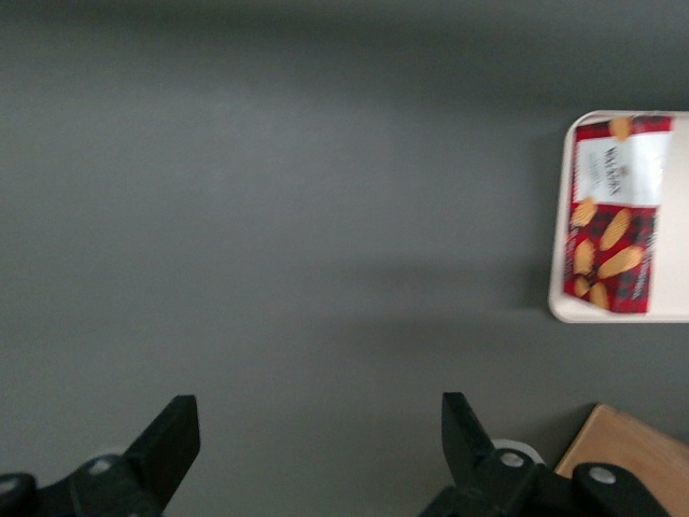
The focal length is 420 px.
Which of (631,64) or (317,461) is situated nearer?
(631,64)

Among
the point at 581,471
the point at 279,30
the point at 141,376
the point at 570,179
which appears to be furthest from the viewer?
the point at 141,376

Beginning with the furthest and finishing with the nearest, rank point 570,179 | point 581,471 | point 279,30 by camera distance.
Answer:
point 570,179, point 279,30, point 581,471

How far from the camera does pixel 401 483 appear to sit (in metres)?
0.602

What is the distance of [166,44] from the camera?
0.480 metres

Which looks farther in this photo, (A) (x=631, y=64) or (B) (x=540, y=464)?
(A) (x=631, y=64)

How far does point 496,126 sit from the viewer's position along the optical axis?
508mm

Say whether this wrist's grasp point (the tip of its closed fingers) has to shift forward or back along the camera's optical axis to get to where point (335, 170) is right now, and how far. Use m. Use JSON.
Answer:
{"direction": "forward", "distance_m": 0.349}

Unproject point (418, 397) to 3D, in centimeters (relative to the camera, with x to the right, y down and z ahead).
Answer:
(9.8, 18.5, 57.6)

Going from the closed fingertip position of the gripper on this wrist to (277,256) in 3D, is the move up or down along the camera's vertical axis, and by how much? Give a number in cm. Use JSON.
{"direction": "up", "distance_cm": 6.2}

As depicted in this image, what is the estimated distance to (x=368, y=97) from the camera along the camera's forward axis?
49.7cm

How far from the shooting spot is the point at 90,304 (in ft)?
1.767

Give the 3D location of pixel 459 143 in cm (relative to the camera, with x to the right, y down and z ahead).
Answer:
(13.7, -14.7, 51.0)

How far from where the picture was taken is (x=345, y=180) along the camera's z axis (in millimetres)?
515

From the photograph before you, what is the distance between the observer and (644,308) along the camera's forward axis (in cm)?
46.3

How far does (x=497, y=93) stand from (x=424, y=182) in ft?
0.446

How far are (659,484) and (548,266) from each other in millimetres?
275

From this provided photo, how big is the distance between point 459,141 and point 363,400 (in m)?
0.362

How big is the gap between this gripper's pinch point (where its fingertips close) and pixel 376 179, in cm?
38.9

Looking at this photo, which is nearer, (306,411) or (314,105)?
(314,105)

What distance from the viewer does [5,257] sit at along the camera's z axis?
52.4cm

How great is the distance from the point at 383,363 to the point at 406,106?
1.085 feet

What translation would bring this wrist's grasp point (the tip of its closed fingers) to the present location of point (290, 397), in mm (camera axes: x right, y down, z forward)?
(-66, 131, 408)

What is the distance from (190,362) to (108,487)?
1.630 feet

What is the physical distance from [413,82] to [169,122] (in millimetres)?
295

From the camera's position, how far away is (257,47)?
0.483 meters

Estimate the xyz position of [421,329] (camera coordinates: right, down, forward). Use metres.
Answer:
(0.098, 0.086, 0.556)
